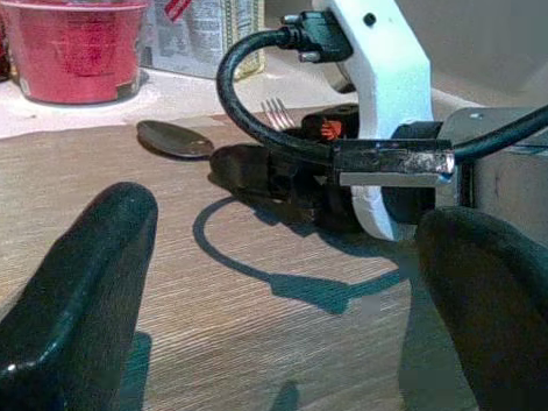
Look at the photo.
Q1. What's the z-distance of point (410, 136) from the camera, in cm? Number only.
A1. 20.0

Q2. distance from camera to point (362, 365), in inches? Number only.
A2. 9.4

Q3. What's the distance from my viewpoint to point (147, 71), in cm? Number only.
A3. 51.8

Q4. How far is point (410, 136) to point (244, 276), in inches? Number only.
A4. 3.7

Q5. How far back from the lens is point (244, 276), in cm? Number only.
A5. 21.3

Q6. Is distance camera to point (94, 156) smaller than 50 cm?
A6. Yes

